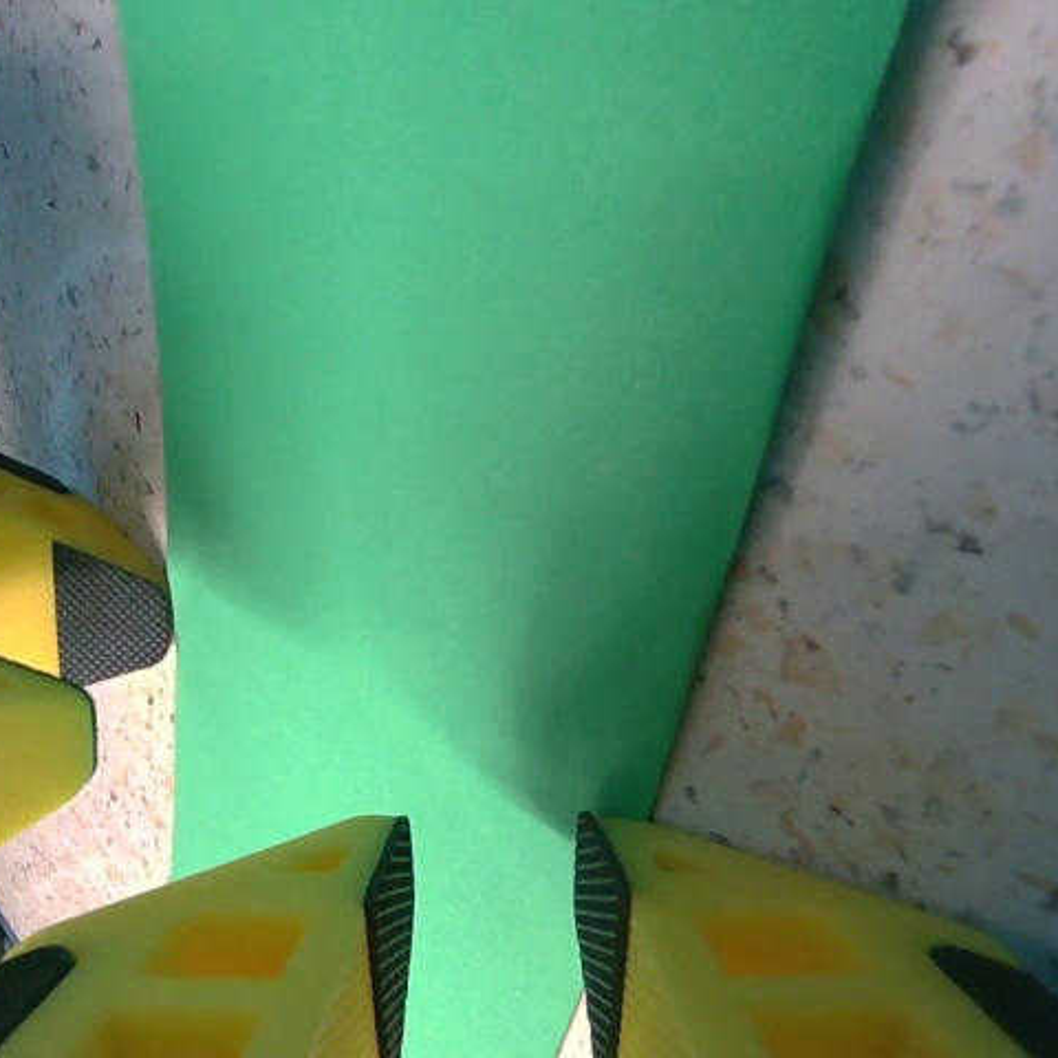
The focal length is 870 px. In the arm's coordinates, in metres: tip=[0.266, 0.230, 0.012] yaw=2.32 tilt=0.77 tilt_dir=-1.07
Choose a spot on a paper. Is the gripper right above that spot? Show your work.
Paper: at (481, 397)
Where the gripper would land: (540, 828)
Offset right in the picture ≈ -0.007 m
Offset up in the picture ≈ 0.049 m
Picture right, in the arm's axes = (cos(yaw), sin(yaw)) = (cos(2.32), sin(2.32)) = (-0.681, 0.732)
Picture up, in the arm's axes = (-sin(yaw), cos(yaw)) = (-0.732, -0.681)
Move = offset right · picture right + offset up · picture up = -0.007 · (-0.681, 0.732) + 0.049 · (-0.732, -0.681) = (-0.031, -0.038) m
Goal = tip + move = (0.266, 0.230) + (-0.031, -0.038) = (0.235, 0.192) m
Length of the move = √((-0.031)² + (-0.038)²) = 0.049 m
Lined up (within 0.02 m)? 0.049 ≥ 0.02, so no
